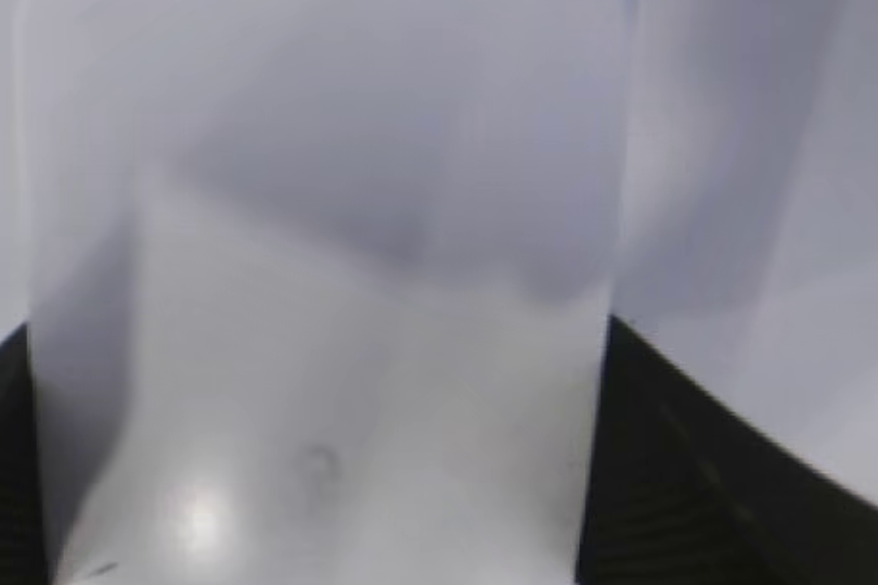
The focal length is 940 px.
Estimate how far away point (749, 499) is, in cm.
7.7
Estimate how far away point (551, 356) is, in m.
0.10
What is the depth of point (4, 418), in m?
0.09
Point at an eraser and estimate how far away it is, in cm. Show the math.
Pixel: (320, 285)
Edges: (33, 280), (611, 280)
Size in the image = 611 - 33 = 578 px
Physical size ≈ 6.0 cm
Depth = focal length * physical size / size in the image = 940 * 6.0 / 578 = 9.8 cm
